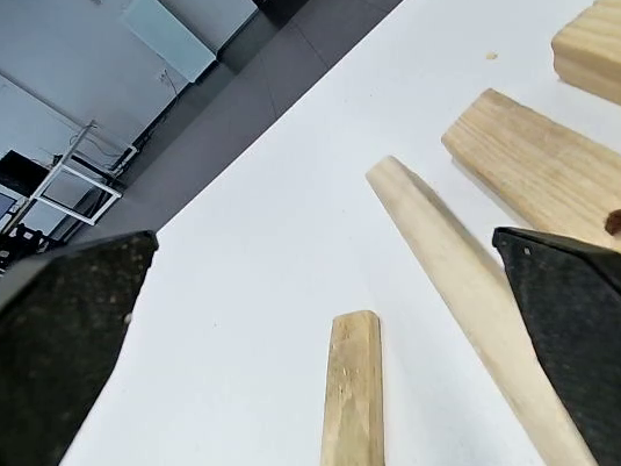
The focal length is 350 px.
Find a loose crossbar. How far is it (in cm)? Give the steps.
Pixel: (354, 404)
Opposite edges: (324, 403), (382, 403)
Apparent size = 382 - 324 = 58 px
Actual size ≈ 2.6 cm
Depth = focal length × actual size / apparent size = 350 × 2.6 / 58 = 15.7 cm
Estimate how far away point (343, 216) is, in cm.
24.0
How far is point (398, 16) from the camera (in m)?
0.336
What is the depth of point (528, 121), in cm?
15.8
